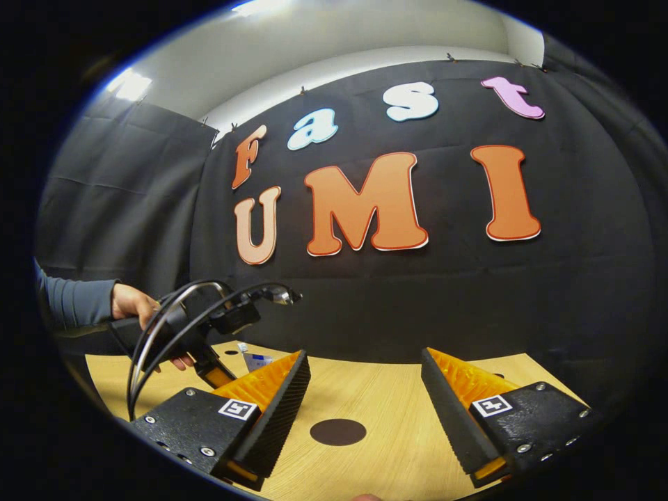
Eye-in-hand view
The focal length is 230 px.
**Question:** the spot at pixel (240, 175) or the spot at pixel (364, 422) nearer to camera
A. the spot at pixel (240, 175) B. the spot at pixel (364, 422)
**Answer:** B. the spot at pixel (364, 422)

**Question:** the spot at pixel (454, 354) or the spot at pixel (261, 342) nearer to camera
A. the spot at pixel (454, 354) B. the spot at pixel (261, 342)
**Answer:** A. the spot at pixel (454, 354)

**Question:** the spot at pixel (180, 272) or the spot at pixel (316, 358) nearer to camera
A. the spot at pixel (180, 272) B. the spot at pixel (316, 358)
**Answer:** B. the spot at pixel (316, 358)

